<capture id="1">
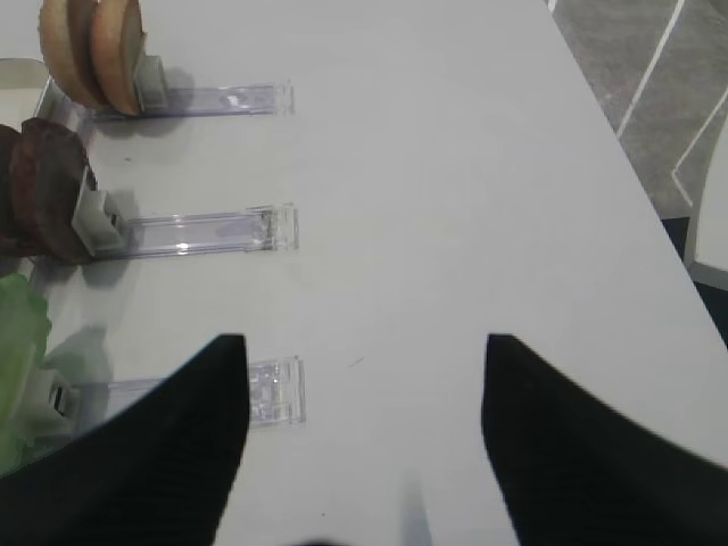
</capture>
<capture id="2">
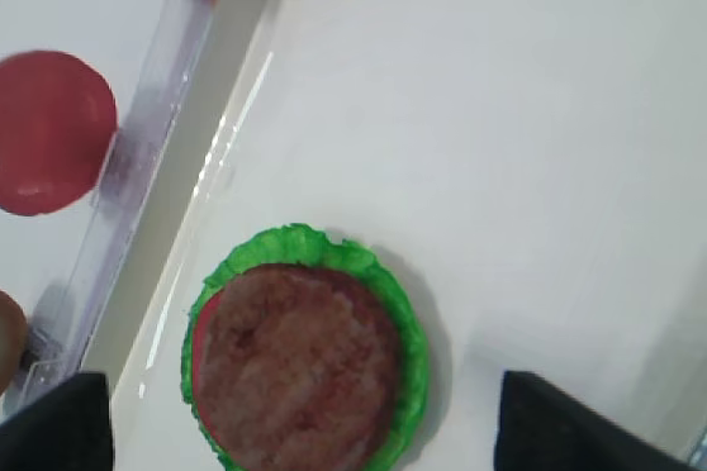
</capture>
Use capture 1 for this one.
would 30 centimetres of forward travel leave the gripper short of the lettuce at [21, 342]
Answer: Nope
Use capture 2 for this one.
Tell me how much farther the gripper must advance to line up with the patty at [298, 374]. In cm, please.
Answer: 10.9 centimetres
